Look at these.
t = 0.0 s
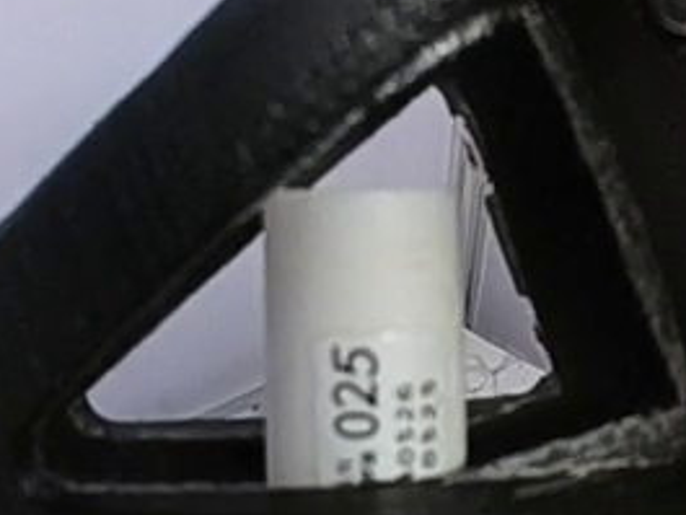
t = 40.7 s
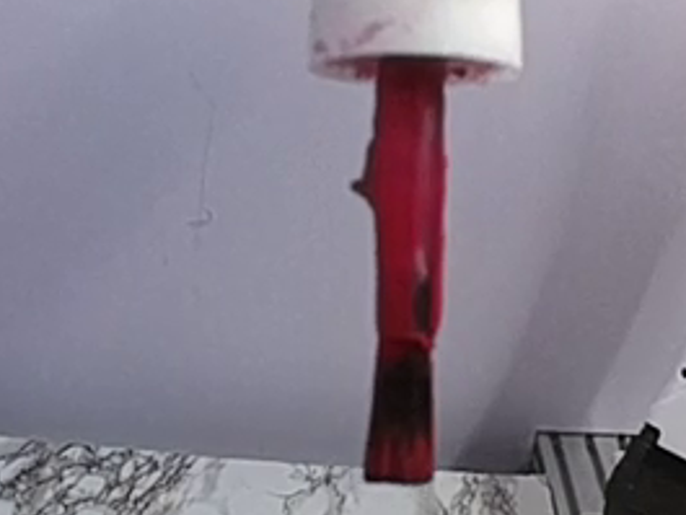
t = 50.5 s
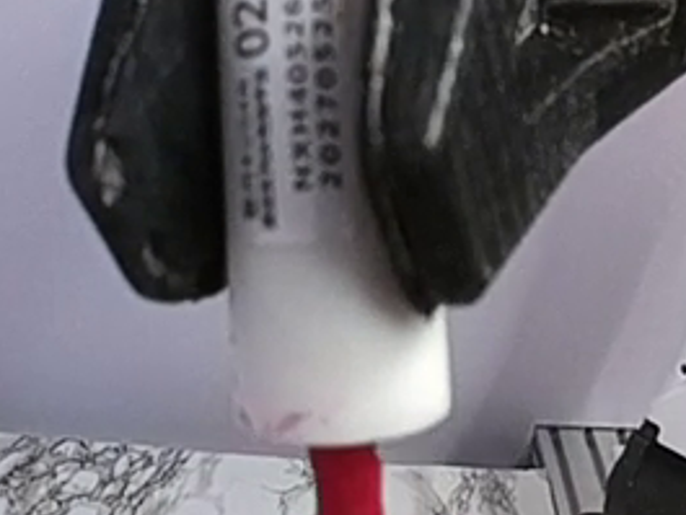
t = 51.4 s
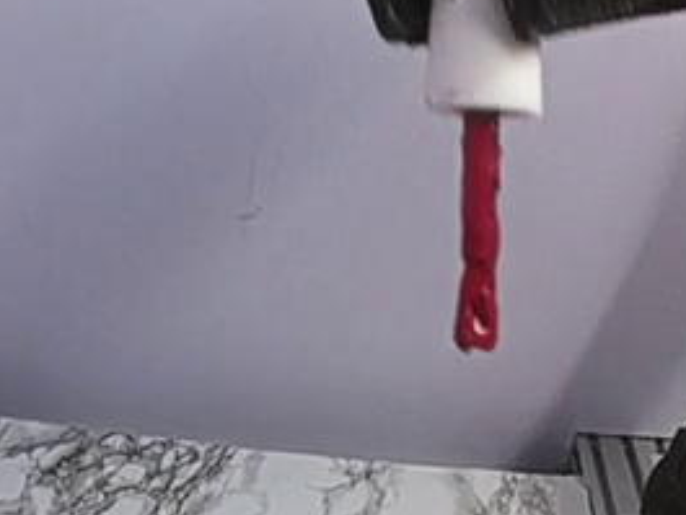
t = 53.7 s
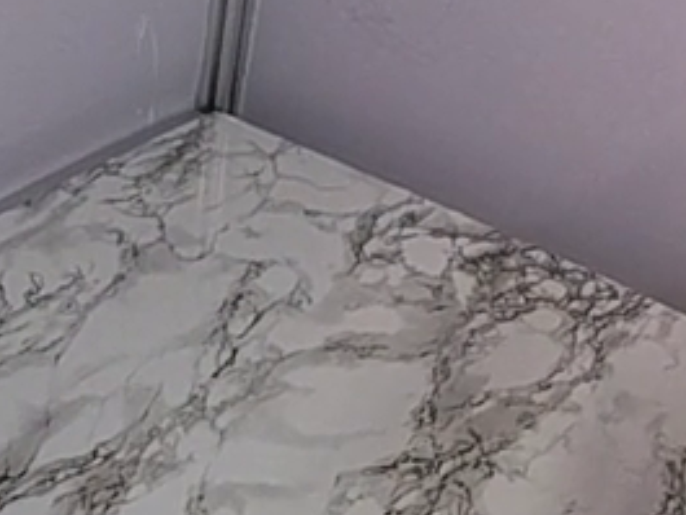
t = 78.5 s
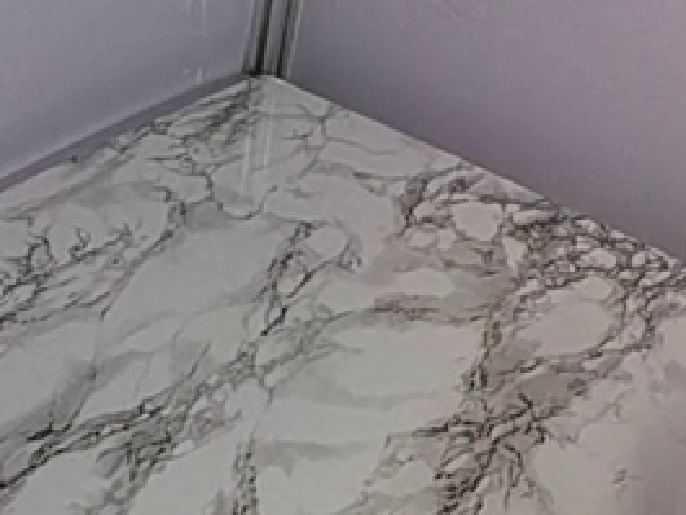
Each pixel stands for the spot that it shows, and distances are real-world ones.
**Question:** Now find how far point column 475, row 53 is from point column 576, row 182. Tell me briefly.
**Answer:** The distance is about 14.2 centimeters.

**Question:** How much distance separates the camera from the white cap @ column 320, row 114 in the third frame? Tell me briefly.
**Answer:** It's 5.7 centimeters away.

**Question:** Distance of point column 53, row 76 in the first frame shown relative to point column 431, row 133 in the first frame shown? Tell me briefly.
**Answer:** Estimated: 37.2 centimeters.

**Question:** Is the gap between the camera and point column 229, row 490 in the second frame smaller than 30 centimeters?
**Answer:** no

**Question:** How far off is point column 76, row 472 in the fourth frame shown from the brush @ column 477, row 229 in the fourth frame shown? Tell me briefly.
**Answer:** Looks like 58.0 centimeters.

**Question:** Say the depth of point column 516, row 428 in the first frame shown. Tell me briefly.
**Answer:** 7.6 centimeters from the camera.

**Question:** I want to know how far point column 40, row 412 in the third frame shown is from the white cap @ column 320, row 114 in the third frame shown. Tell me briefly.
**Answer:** About 72.7 centimeters apart.

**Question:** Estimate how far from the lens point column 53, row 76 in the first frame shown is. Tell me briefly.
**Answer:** Close to 53.8 centimeters.

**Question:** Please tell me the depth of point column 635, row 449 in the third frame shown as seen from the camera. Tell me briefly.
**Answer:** About 44.8 centimeters.

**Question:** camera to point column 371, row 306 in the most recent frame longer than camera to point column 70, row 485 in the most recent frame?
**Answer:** yes

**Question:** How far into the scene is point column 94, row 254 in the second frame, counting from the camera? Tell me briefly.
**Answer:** I'd estimate 66.5 centimeters.

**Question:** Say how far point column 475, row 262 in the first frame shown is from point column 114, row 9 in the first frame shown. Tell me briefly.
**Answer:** I'd say 45.5 centimeters.

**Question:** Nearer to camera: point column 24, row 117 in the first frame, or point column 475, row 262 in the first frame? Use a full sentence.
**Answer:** Point column 24, row 117 in the first frame is in front.

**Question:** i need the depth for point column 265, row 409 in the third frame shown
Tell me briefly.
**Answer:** 6.1 centimeters, roughly.

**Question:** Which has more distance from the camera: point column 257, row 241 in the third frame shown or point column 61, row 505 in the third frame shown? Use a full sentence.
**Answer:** Point column 61, row 505 in the third frame shown is more distant.

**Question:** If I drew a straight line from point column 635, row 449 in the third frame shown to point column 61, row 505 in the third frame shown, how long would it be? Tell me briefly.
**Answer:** Approximately 39.5 centimeters.

